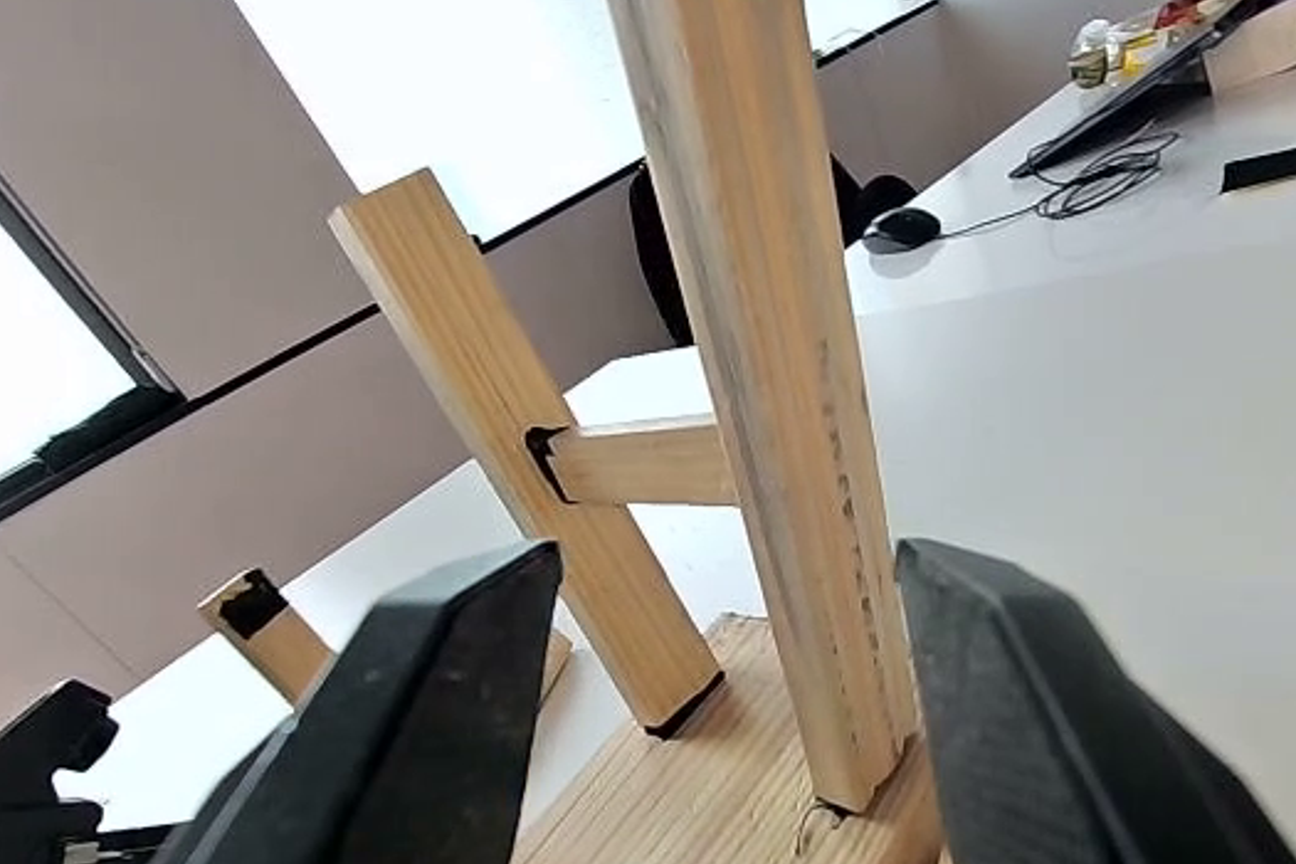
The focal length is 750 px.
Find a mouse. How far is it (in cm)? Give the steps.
Position in the image: (902, 230)
Edge pixels: (866, 243), (936, 219)
Apparent span = √((936 - 866)² + (243 - 219)²) = 74 px
Real span ≈ 8.3 cm
Depth = focal length · real span / apparent span = 750 · 8.3 / 74 = 84.1 cm
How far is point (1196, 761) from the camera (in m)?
0.060
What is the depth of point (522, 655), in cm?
9.0
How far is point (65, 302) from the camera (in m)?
1.260
